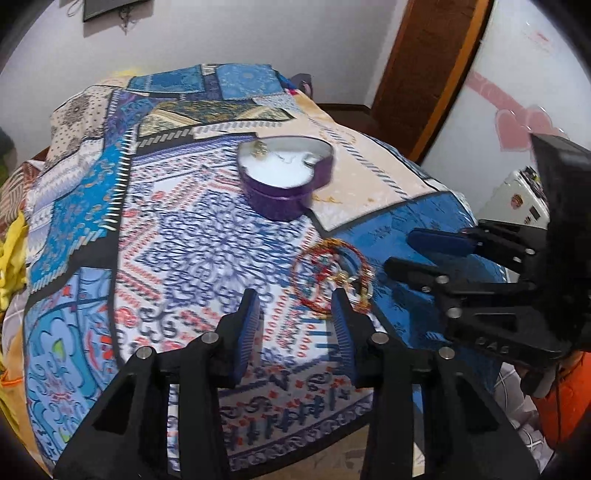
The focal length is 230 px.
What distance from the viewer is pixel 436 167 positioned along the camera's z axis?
1.030 meters

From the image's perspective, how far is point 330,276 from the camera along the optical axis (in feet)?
0.534

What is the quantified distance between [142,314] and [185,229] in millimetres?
87

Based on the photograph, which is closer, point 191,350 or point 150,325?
point 191,350

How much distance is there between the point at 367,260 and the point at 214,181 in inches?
6.67

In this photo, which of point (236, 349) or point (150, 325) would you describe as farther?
point (150, 325)

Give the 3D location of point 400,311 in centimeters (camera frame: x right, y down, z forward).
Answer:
(7.5, 5.3, 14.6)

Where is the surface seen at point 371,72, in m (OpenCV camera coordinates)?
(0.703, -1.539, 1.616)

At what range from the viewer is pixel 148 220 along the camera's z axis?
171 mm

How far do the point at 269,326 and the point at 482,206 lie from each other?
1.200m

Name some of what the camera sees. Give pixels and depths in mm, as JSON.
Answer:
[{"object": "bed", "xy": [185, 236], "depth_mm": 171}]

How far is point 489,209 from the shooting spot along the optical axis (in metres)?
0.800

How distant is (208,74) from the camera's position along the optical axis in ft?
1.843

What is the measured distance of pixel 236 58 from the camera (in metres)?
1.049

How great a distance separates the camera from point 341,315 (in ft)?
0.330

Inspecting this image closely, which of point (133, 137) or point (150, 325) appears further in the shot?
point (133, 137)

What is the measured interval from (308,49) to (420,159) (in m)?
1.097

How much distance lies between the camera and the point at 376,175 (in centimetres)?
23.8
